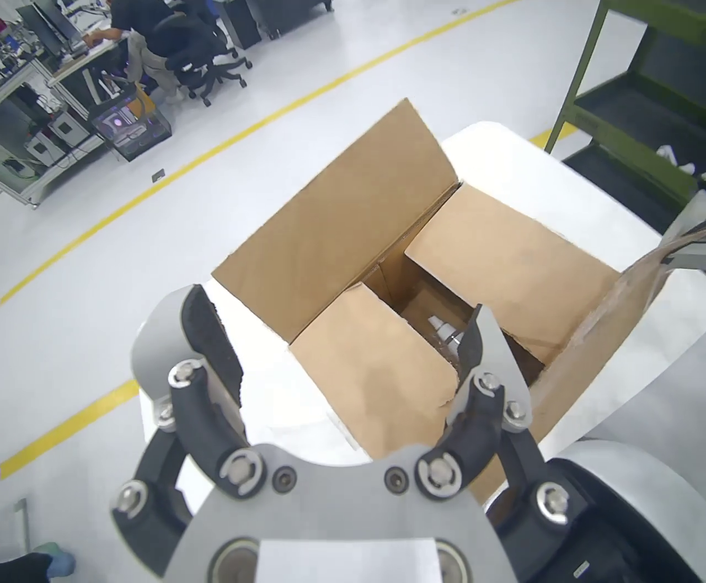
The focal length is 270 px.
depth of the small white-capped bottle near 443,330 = 43.0 centimetres.
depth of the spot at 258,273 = 29.1 centimetres.
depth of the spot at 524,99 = 146.9 centimetres.
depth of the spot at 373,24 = 229.8 centimetres.
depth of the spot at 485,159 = 56.5 centimetres.
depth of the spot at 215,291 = 58.8 centimetres.
